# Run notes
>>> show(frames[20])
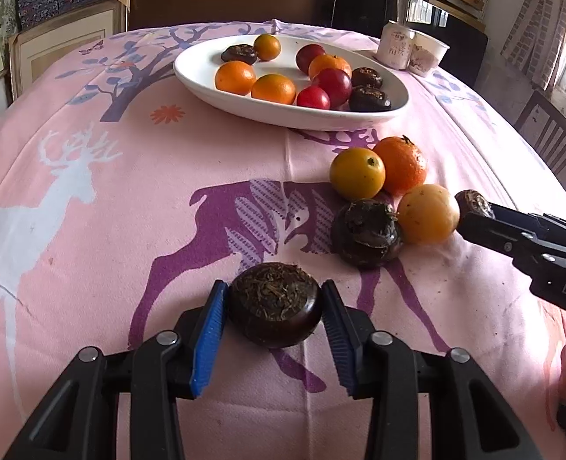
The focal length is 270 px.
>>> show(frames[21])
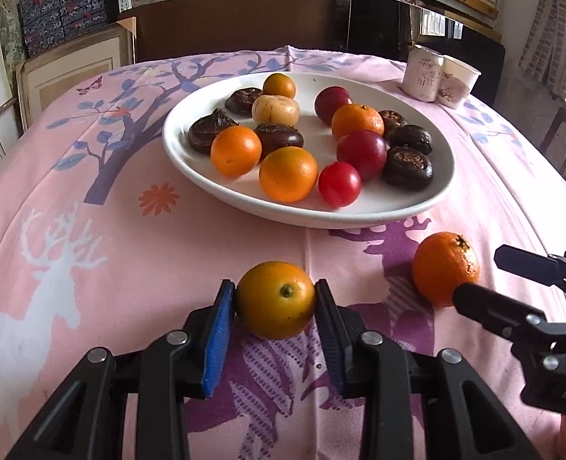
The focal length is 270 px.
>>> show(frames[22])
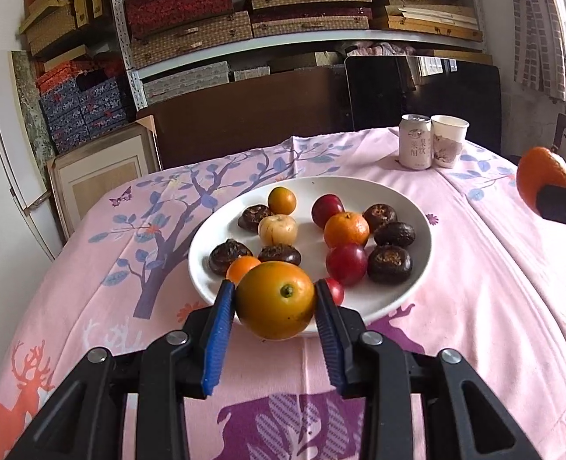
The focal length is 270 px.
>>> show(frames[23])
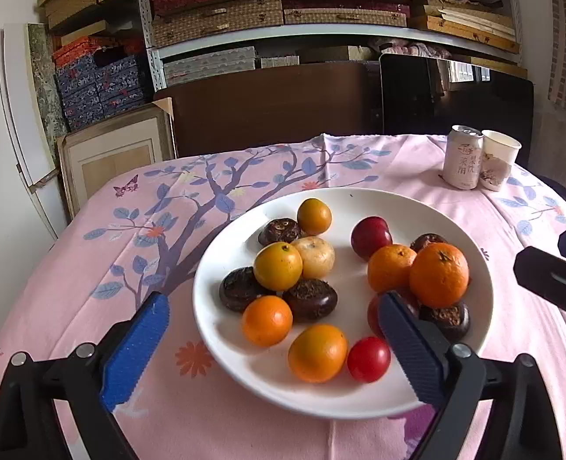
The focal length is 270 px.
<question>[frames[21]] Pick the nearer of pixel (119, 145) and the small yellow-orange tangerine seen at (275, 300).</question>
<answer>The small yellow-orange tangerine seen at (275, 300)</answer>
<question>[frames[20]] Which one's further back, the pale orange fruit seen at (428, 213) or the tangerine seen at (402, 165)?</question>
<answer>The tangerine</answer>
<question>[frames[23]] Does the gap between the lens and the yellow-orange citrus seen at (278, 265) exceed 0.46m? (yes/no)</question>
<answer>No</answer>
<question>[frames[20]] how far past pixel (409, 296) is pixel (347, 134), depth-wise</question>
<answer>0.087m</answer>
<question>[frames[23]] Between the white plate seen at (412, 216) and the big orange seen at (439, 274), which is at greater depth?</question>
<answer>The white plate</answer>
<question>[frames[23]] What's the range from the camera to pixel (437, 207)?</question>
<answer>0.318m</answer>
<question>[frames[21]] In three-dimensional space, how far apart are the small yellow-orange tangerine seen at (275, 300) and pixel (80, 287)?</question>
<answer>0.128m</answer>
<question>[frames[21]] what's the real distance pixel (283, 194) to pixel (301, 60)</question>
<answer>0.393m</answer>
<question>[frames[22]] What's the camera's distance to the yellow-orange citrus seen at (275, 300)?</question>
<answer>0.103m</answer>
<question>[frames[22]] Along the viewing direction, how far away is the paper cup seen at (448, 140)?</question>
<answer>0.382m</answer>
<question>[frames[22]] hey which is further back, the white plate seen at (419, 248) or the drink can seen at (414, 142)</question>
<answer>The drink can</answer>
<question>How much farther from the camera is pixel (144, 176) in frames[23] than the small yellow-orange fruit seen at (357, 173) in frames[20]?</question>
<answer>0.323m</answer>
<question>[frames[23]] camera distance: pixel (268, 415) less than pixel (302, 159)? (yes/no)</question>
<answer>Yes</answer>
